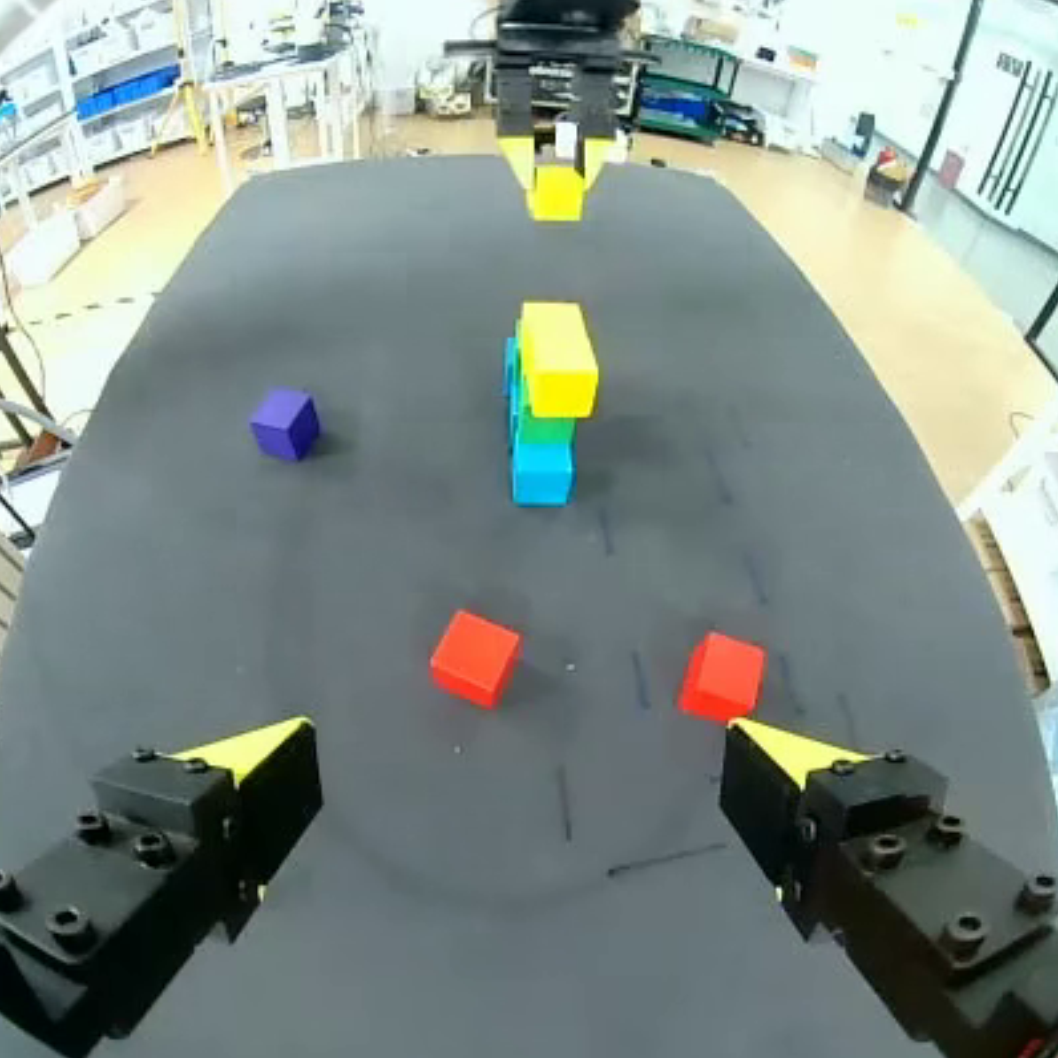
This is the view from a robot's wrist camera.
Taking the purple cube near (x=285, y=423) as reference, the red cube near (x=474, y=657) appears on the right side in the photo.
Vertical direction in the photo, the red cube near (x=474, y=657) to the purple cube near (x=285, y=423): up.
For the red cube near (x=474, y=657) versus the yellow cube near (x=562, y=376) in the camera frame, the vertical direction is down.
Left/right direction to push the purple cube near (x=285, y=423) to the yellow cube near (x=562, y=376): right.
